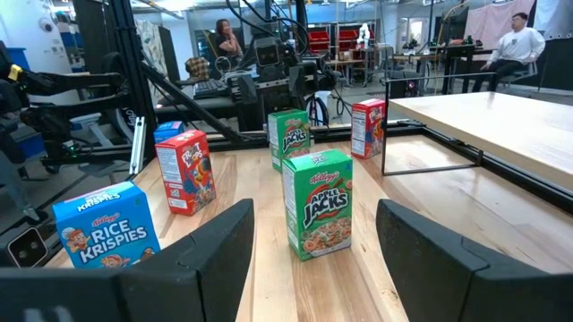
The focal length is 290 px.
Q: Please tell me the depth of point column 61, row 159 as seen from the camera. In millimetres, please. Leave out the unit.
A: 767
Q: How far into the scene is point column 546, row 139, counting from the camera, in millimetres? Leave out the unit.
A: 271
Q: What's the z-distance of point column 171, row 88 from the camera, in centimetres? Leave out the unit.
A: 72.2
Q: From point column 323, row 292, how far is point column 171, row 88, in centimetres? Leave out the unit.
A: 62.4
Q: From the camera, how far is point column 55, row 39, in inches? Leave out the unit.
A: 107.8
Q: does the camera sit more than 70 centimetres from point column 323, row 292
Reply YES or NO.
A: NO
